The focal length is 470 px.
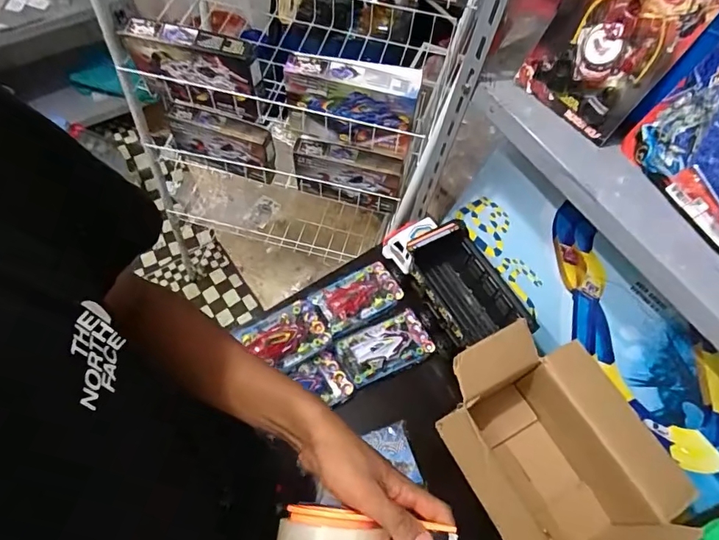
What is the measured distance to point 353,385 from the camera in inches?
33.76

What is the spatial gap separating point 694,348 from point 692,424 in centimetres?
13.5

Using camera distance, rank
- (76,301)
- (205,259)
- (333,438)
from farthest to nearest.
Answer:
(205,259)
(76,301)
(333,438)

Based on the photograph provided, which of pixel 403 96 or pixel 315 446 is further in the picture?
pixel 403 96

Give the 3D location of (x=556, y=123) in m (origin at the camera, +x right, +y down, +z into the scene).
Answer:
(0.269, -0.200, 0.649)

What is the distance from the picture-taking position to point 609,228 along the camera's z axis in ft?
2.003

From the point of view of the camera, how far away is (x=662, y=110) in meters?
0.566

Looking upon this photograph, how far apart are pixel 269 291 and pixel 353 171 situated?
940 millimetres

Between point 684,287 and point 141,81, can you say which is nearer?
point 684,287

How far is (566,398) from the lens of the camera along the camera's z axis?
2.508ft

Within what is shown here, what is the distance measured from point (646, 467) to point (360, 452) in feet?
1.825

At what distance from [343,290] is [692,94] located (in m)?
0.626

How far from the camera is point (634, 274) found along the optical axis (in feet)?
2.688

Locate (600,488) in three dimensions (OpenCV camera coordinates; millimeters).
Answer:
(389, 353, 766)

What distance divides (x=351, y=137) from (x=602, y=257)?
20.03 inches

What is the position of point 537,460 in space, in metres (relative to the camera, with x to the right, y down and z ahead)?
(0.312, 0.332, 0.829)

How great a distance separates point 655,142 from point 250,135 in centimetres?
74.7

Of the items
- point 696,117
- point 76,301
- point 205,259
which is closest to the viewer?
point 76,301

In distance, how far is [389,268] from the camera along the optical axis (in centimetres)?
96.8

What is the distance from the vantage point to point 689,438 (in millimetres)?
813

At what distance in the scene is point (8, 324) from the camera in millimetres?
457

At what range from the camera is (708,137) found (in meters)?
0.518

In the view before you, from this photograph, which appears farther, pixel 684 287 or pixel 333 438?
pixel 684 287
